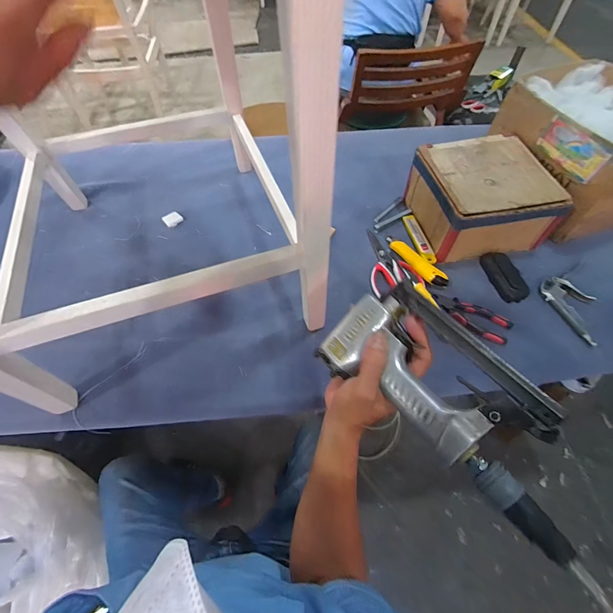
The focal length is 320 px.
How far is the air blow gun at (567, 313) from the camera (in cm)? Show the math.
Edge pixels: (540, 285), (597, 346)
True size ~ 15.7 cm
Size in pixels = sqrt((597 - 540)**2 + (346 - 285)**2) = 83 px
Depth = focal length * true size / size in pixels = 320 * 15.7 / 83 = 60.5 cm
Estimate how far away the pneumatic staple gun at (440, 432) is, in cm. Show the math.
Edge pixels: (321, 342), (575, 557)
True size ~ 31.4 cm
Size in pixels = sqrt((575 - 321)**2 + (557 - 342)**2) = 333 px
Depth = focal length * true size / size in pixels = 320 * 31.4 / 333 = 30.2 cm
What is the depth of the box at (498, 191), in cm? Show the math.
Edge pixels: (404, 201), (572, 201)
True size ~ 34.8 cm
Size in pixels = 572 - 404 = 168 px
Depth = focal length * true size / size in pixels = 320 * 34.8 / 168 = 66.3 cm
